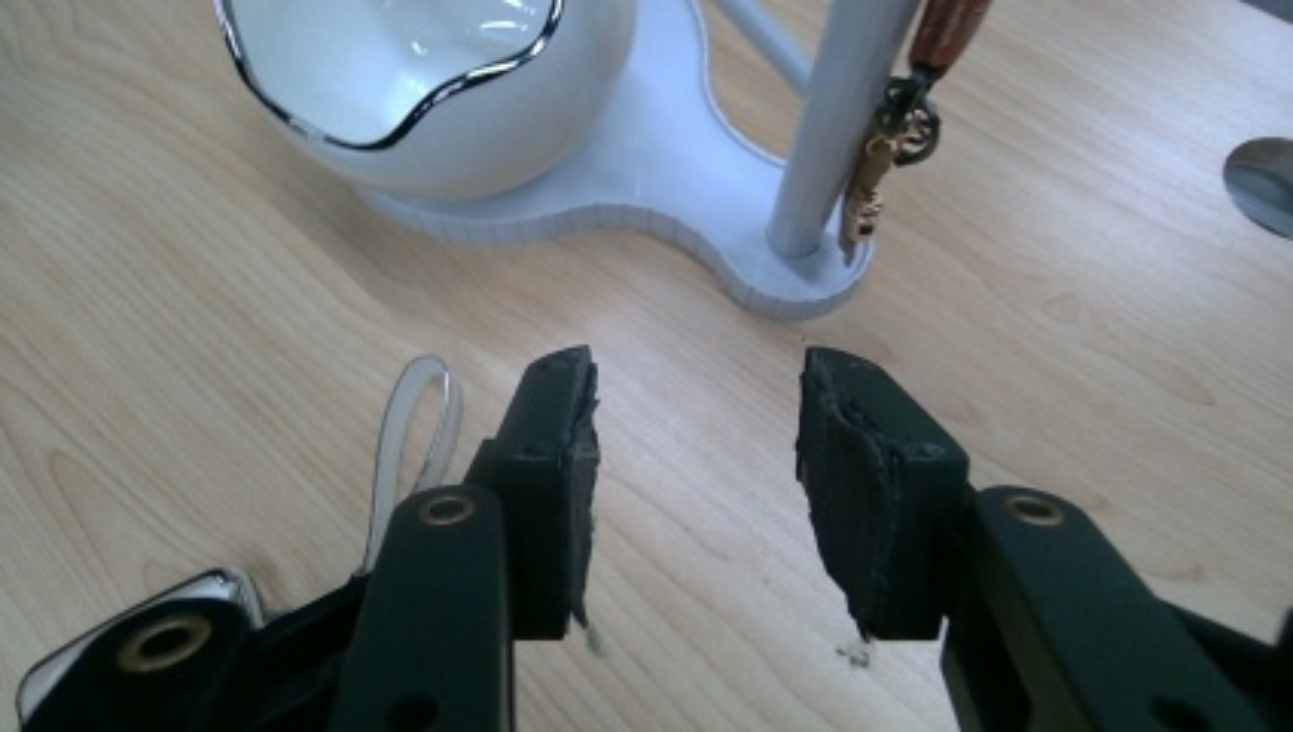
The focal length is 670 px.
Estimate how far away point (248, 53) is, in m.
0.21
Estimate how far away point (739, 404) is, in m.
0.24
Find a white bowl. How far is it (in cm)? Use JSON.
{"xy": [437, 96], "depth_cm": 17.8}
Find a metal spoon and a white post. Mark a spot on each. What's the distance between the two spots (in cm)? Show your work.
Metal spoon: pixel (1257, 163), depth ≈ 27.5 cm
White post: pixel (834, 111), depth ≈ 17.7 cm
Gap across the image ≈ 20.6 cm
Depth gap = 27.5 - 17.7 = 9.8 cm
Total distance = √(gap across the image² + depth gap²) = √(20.6² + 9.8²) = 22.8 cm
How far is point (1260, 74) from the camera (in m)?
0.28
